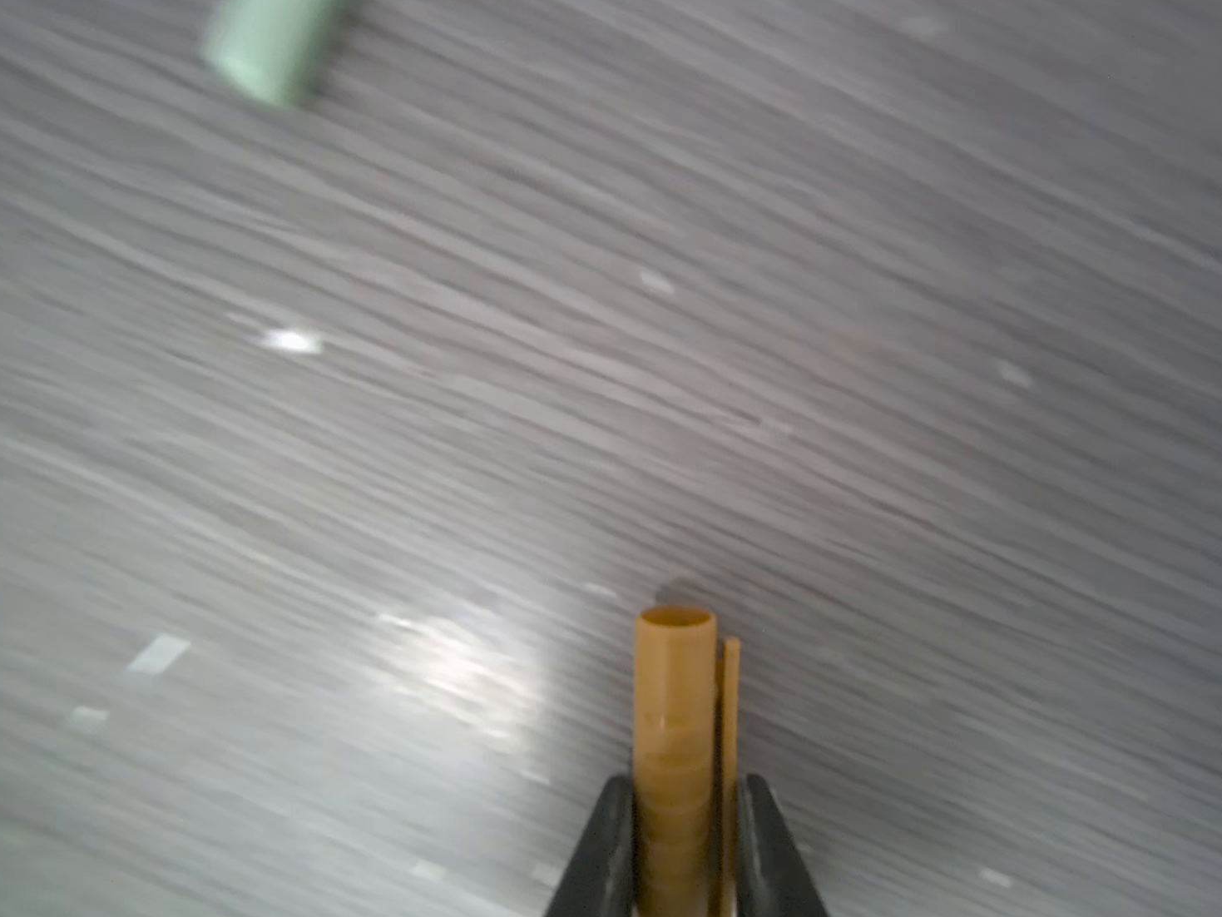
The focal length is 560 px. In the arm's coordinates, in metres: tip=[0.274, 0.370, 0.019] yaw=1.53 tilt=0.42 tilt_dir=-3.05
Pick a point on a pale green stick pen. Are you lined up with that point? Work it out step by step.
Pale green stick pen: pixel (275, 18)
Spot straight below the gripper: (680, 803)
Error right in the image ≈ -0.059 m
Error up in the image ≈ 0.116 m
Image right, in the arm's axes = (cos(yaw), sin(yaw)) = (cos(1.53), sin(1.53)) = (0.041, 0.999)
Image up, in the arm's axes = (-sin(yaw), cos(yaw)) = (-0.999, 0.041)
Move = error right × image right + error up × image up = -0.059 × (0.041, 0.999) + 0.116 × (-0.999, 0.041) = (-0.118, -0.054) m
New position = tip + move = (0.274, 0.370) + (-0.118, -0.054) = (0.156, 0.316) m
Distance to move = √((-0.118)² + (-0.054)²) = 0.130 m
Lined up (within 0.02 m)? 0.130 ≥ 0.02, so no
